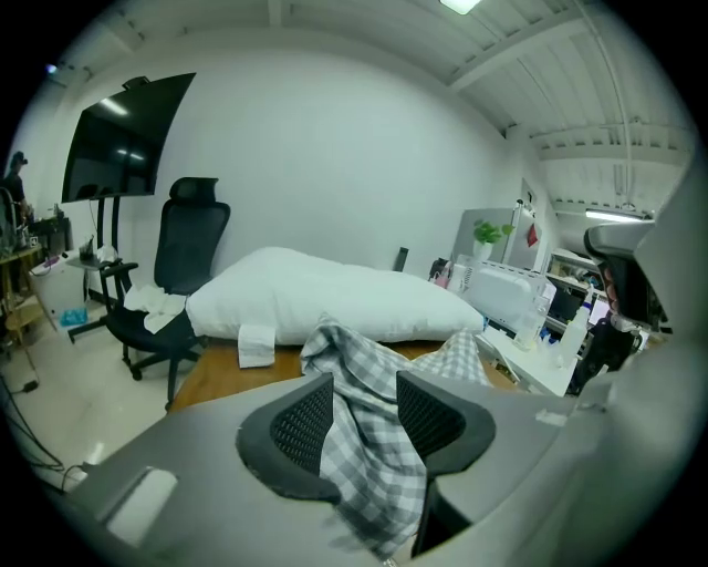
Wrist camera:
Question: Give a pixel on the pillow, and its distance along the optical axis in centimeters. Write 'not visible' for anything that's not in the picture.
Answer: (331, 294), 28 cm

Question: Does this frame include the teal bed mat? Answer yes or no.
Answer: no

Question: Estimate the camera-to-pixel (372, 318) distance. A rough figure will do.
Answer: approx. 28 cm

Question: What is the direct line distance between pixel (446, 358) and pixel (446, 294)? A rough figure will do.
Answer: approx. 26 cm

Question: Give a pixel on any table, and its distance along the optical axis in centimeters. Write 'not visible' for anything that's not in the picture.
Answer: (210, 372), 16 cm

